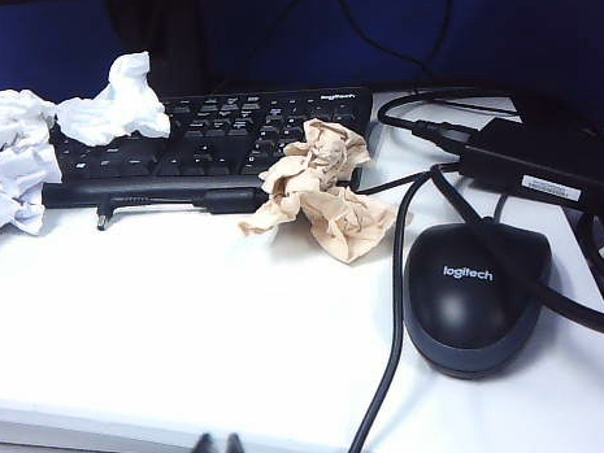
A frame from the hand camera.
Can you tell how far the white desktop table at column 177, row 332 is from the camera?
29.2 cm.
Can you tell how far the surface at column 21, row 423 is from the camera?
26.1 cm.
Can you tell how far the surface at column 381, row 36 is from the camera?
59.2 cm.
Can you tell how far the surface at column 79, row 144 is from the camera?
47.5 cm.
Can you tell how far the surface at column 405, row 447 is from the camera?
21.9 cm.
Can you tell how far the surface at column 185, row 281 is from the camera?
33.3 cm.
